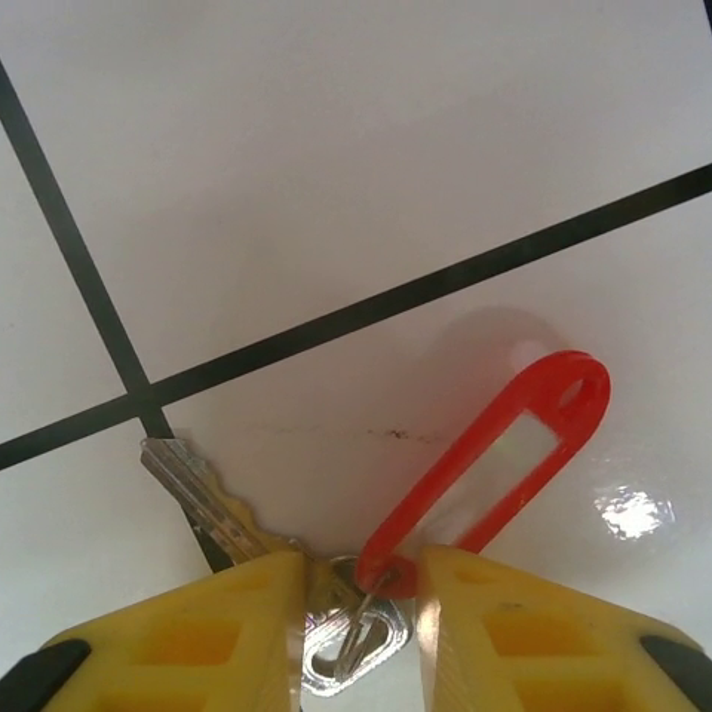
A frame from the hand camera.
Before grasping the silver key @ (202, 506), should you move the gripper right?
No
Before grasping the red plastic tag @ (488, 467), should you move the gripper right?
Yes
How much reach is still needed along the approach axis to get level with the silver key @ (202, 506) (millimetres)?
6 mm
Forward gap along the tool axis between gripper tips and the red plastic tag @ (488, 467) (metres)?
0.009 m
